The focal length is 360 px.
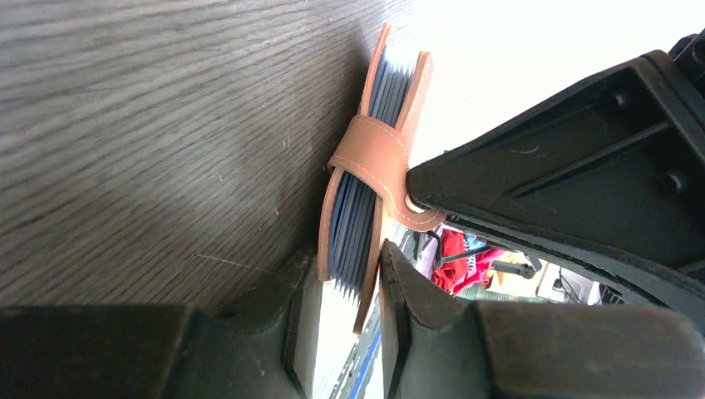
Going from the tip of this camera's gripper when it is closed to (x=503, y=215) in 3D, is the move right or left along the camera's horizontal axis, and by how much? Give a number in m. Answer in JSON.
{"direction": "right", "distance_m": 0.054}

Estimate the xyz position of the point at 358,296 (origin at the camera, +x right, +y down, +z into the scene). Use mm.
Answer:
(2, 35, 133)

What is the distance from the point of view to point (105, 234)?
2.48 inches

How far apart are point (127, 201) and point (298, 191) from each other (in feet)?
0.22

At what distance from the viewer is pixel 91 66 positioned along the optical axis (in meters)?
0.06

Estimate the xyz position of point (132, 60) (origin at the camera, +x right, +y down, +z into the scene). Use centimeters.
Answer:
(-3.7, -2.4, 6.0)

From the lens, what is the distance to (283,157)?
0.11 m

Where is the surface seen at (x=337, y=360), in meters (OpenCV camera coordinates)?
(-0.010, 0.104, 0.236)

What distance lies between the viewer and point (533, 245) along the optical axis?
5.06 inches

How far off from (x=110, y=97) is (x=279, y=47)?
0.169 feet

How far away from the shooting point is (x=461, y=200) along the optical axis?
12.8cm

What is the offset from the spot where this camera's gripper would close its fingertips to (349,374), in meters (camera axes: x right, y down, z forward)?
(0.001, 0.117, 0.130)

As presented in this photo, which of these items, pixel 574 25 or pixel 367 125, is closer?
pixel 367 125

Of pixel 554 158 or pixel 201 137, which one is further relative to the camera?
pixel 554 158

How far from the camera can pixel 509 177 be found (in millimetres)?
125

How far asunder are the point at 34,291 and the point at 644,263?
139mm

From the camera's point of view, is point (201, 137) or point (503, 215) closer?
point (201, 137)

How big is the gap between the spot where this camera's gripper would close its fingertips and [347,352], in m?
0.14

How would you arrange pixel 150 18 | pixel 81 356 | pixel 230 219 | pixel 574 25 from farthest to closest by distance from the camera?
pixel 574 25 > pixel 230 219 > pixel 150 18 > pixel 81 356

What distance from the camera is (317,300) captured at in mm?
134

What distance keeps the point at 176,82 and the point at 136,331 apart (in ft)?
0.17

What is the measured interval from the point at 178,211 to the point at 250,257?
36 millimetres

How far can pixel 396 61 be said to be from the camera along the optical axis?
0.15 meters

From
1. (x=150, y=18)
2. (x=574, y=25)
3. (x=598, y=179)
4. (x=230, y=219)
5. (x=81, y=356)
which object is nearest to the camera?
(x=81, y=356)

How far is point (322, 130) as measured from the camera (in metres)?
0.14

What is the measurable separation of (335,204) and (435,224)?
0.04 metres

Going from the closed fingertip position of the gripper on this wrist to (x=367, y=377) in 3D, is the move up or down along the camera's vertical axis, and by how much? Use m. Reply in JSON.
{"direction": "down", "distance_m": 0.150}
